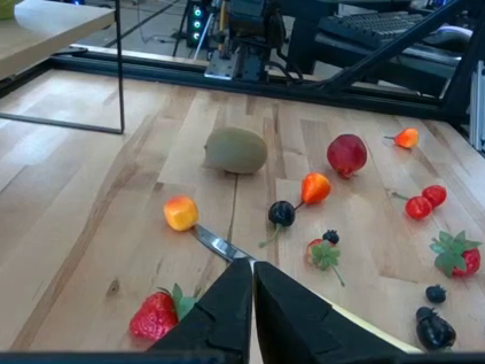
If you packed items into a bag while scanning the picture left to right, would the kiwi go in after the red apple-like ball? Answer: no
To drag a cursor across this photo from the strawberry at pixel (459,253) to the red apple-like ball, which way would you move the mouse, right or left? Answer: left
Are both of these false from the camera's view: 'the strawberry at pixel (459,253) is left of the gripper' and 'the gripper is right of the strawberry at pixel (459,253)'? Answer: yes
